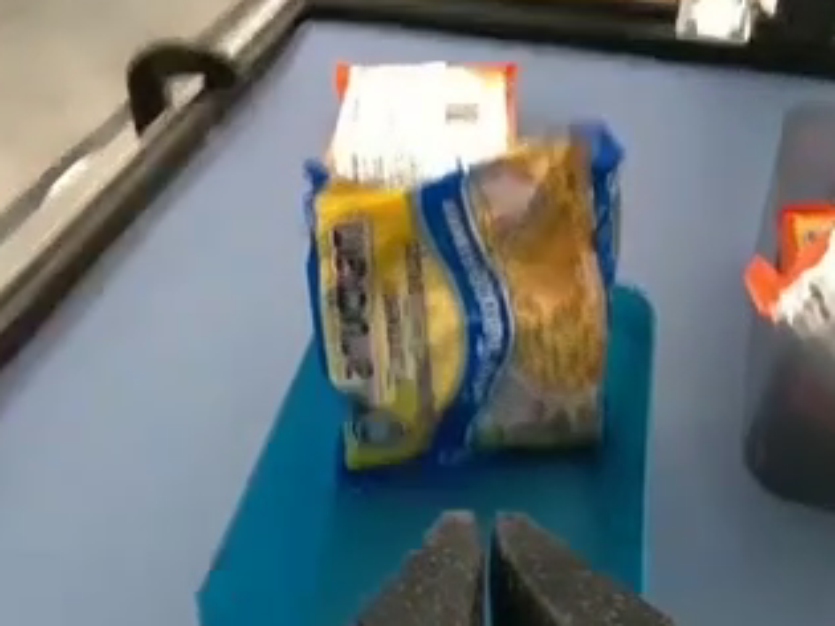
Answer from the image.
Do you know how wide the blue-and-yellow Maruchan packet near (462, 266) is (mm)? 114
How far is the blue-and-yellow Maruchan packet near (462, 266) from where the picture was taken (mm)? 309
